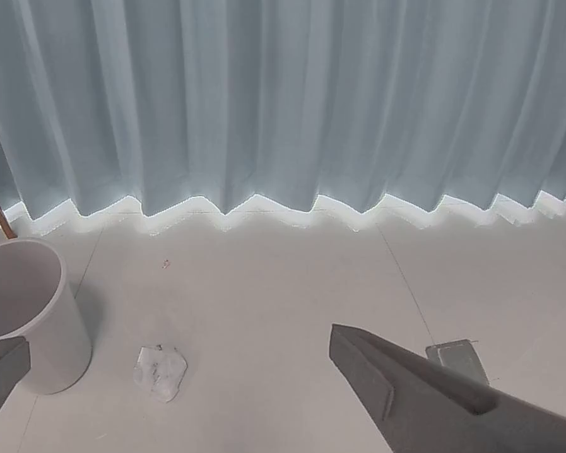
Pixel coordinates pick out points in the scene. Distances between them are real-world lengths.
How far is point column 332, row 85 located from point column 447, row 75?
Measured point to point, point column 332, row 85 and point column 447, row 75 are 0.311 metres apart.
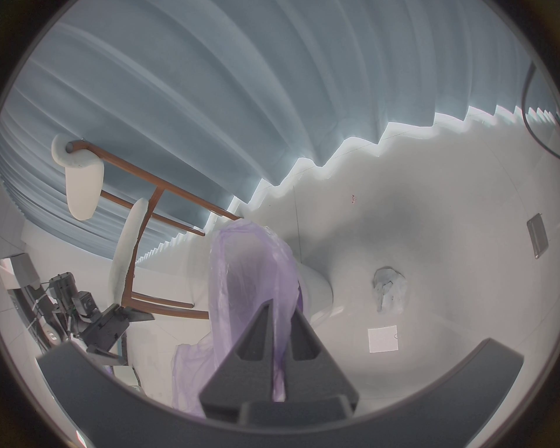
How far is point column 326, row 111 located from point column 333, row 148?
Measured point to point, point column 326, row 111 and point column 333, row 148 are 0.158 metres apart.
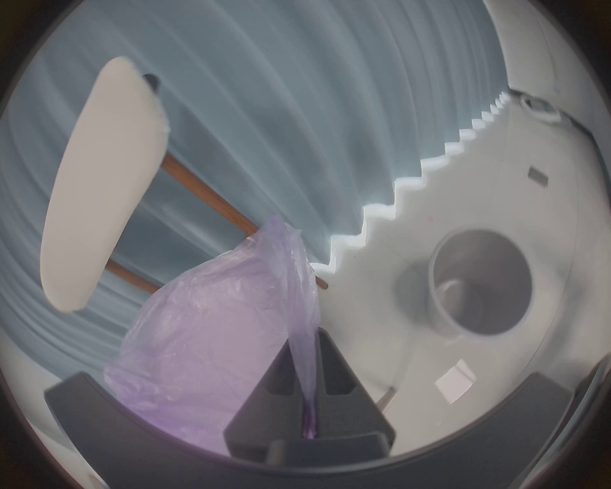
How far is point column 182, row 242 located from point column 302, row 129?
Measured point to point, point column 182, row 242 and point column 302, row 129 are 0.494 metres apart.
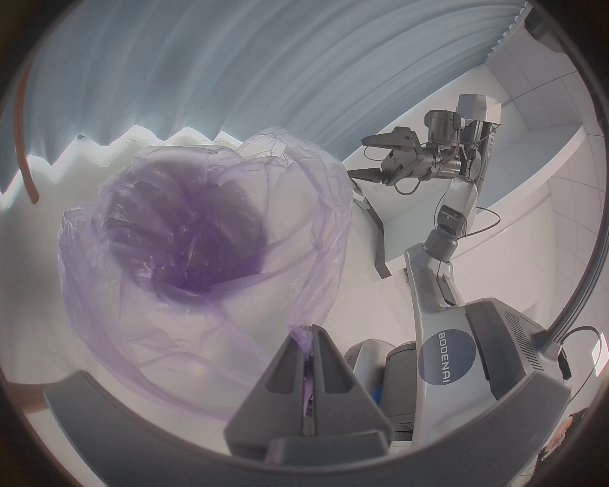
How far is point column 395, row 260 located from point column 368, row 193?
Measured point to point, point column 395, row 260 and point column 368, row 193 are 1.206 metres apart.
